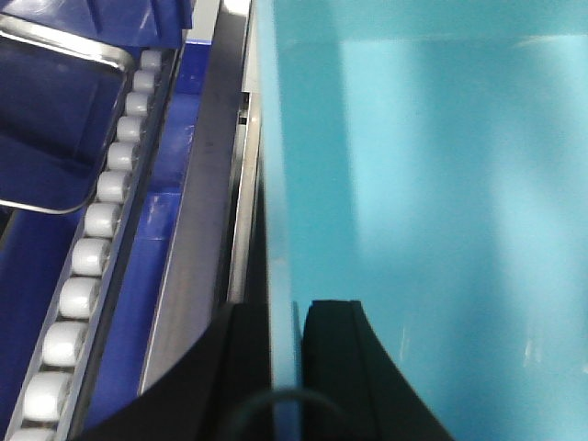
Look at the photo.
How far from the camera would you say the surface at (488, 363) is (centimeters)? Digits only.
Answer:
19.9
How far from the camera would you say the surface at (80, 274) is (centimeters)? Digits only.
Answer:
36.7
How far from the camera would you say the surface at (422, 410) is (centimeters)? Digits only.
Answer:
7.2
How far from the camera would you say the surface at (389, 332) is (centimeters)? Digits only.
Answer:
20.7
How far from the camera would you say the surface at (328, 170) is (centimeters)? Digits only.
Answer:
21.6
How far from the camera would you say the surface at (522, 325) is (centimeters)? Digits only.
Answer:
19.8
